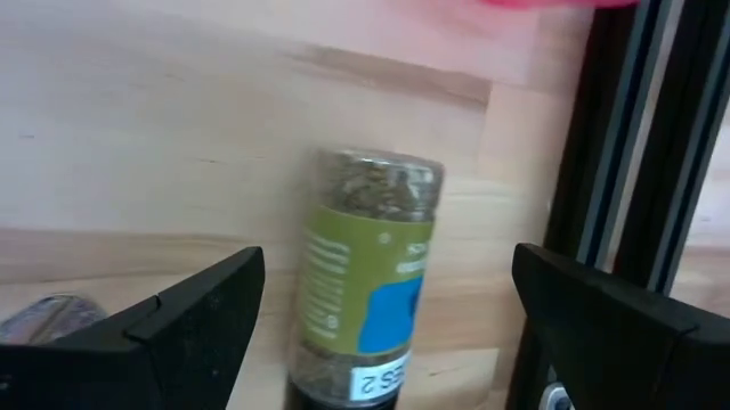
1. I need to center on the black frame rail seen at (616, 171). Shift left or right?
Hmm, right.
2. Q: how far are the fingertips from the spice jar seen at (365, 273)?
My estimate: 0.6 inches.
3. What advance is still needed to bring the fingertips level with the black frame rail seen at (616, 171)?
The black frame rail seen at (616, 171) is 2.8 inches ahead.
